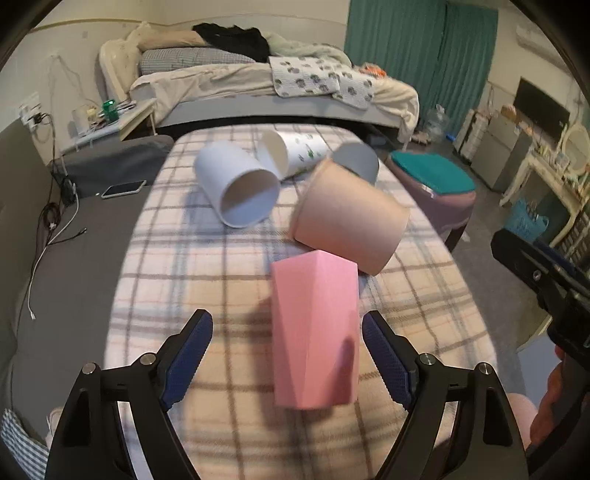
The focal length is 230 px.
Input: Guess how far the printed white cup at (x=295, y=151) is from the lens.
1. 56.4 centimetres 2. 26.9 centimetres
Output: 2
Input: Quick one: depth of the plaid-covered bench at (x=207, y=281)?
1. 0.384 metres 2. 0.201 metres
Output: 2
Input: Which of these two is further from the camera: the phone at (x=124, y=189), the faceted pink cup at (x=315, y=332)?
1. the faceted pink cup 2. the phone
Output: 2
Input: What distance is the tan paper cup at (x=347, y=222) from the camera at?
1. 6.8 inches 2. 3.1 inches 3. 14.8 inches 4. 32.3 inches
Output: 1
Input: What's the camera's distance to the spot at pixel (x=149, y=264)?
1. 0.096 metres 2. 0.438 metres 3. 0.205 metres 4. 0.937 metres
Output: 3
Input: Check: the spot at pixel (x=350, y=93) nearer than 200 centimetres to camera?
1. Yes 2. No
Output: 1
